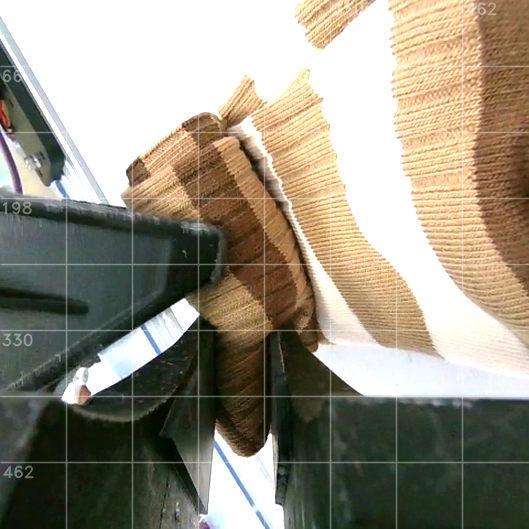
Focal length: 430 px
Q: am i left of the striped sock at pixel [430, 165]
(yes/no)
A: yes
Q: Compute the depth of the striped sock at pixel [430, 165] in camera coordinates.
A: 7.7 centimetres
